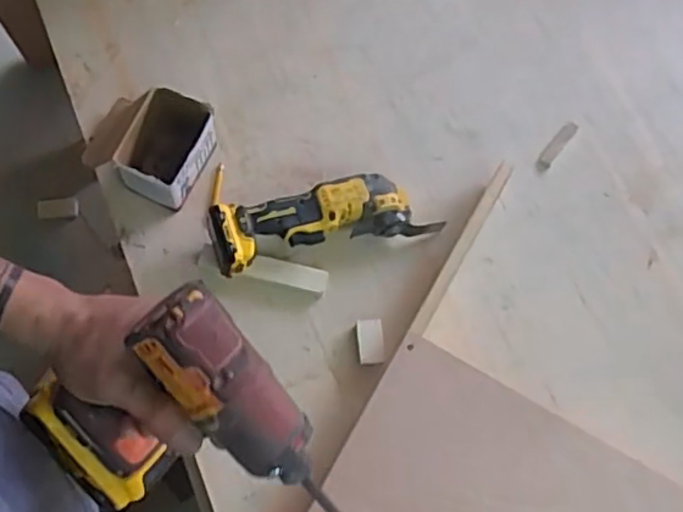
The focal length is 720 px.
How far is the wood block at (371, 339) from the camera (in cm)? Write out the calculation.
Edges: (367, 319), (372, 365)
True size ≈ 6.1 cm
Size in the image = sqrt((372 - 367)^2 + (365 - 319)^2) = 46 px
Distance from the camera = focal length * true size / size in the image = 720 * 6.1 / 46 = 95.5 cm
